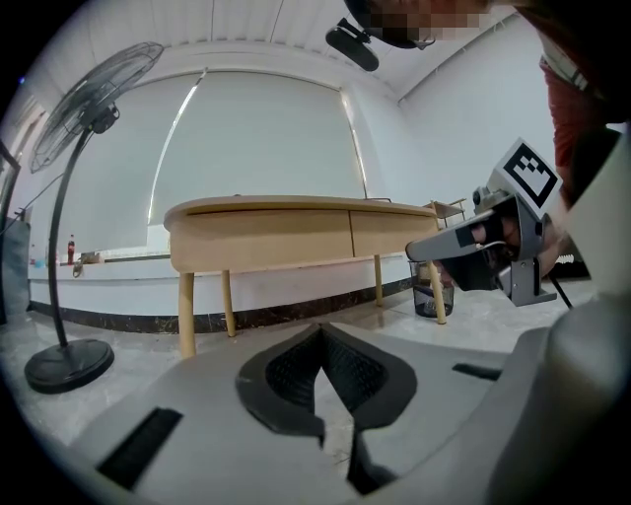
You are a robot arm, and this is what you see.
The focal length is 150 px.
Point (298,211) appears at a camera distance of 0.331 meters.
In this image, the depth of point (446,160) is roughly 1.426 meters.
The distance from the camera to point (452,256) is 0.130 meters.
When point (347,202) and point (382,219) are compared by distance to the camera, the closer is point (347,202).
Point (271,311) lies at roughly 0.730 meters from the camera.
